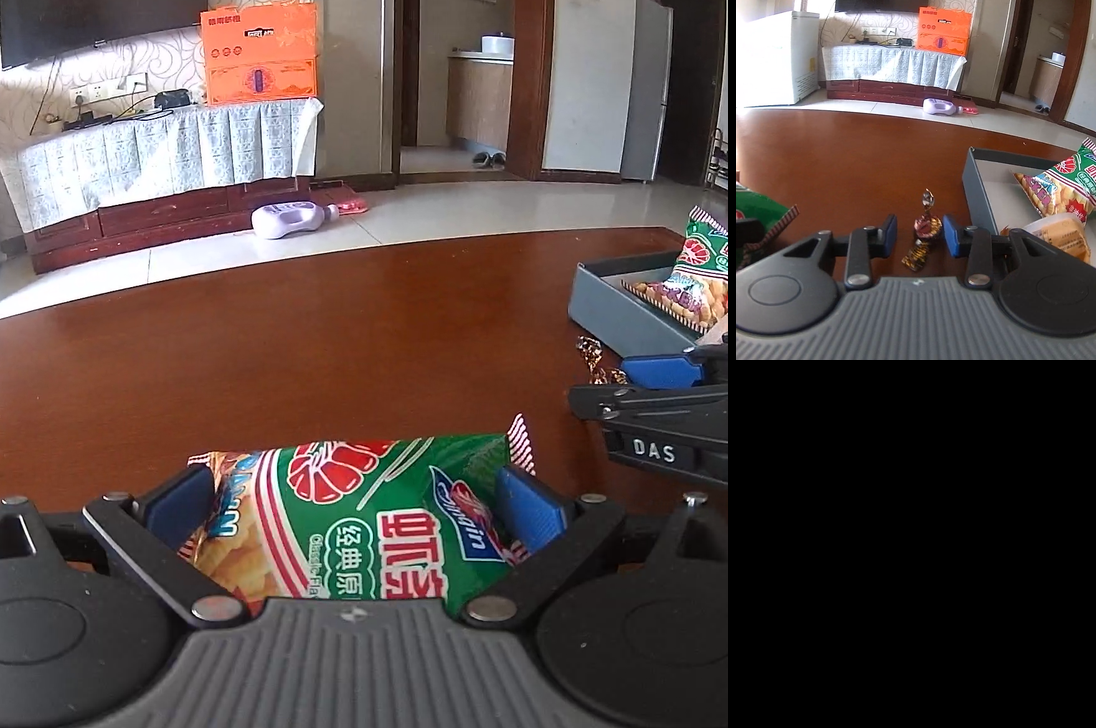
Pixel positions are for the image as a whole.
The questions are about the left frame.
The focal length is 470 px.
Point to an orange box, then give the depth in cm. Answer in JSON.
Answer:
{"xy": [261, 55], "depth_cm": 136.5}

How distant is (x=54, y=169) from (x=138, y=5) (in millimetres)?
795

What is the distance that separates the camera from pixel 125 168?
1.42 metres

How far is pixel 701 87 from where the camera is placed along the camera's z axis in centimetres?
289.7

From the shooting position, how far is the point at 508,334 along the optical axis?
30.5cm

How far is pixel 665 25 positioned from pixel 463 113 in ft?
6.19

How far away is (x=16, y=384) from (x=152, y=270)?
1349 mm

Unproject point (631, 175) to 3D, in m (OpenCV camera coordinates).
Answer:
(2.054, -1.437, 2.920)

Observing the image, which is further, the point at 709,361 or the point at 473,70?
the point at 473,70

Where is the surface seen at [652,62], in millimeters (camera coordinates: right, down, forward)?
(2138, -2204, 2385)

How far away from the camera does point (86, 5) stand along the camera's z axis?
47.59 inches

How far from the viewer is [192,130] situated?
1.43m

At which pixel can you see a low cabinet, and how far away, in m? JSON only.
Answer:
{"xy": [158, 214], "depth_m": 1.577}

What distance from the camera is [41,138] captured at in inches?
55.13

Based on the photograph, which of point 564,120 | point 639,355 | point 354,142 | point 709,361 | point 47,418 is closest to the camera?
point 709,361

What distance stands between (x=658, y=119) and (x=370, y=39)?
247.7cm

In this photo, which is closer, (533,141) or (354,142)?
(354,142)

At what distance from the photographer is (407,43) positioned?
9.695ft

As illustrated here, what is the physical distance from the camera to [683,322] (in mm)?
280

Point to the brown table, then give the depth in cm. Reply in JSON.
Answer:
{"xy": [233, 357], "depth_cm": 28.0}
